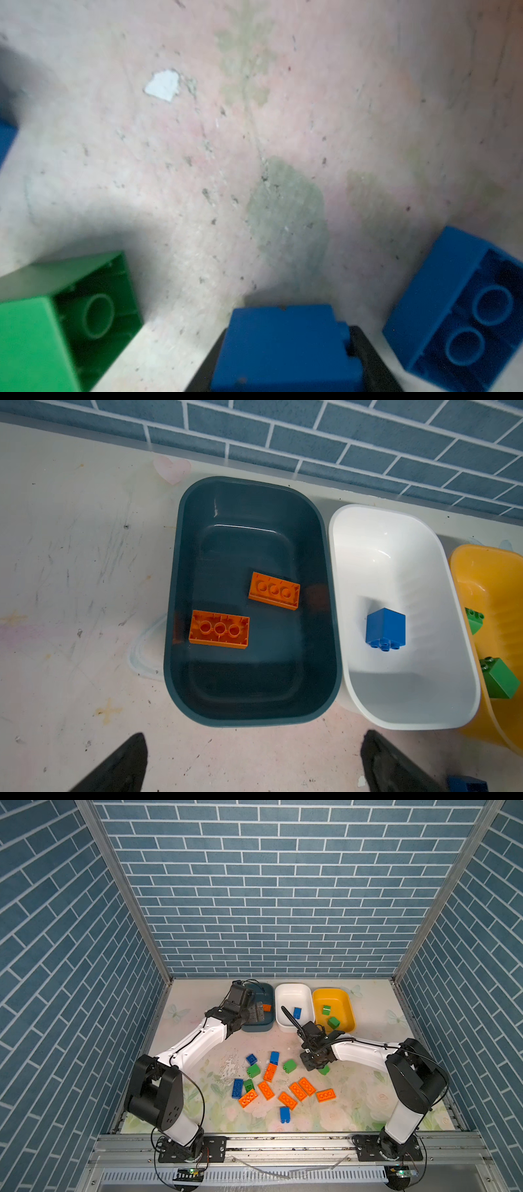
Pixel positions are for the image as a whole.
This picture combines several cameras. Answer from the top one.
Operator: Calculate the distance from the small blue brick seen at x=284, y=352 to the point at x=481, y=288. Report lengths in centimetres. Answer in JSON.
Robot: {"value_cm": 6.8}
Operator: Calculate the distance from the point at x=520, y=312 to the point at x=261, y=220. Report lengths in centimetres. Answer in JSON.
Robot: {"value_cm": 9.6}
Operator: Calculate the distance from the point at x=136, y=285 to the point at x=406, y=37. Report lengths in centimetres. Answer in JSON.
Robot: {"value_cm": 13.4}
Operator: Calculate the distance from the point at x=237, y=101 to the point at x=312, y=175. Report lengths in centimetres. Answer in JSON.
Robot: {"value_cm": 3.7}
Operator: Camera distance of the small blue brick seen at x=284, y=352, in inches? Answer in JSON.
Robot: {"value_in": 2.9}
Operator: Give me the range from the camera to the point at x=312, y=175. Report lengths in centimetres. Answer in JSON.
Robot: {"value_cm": 9.0}
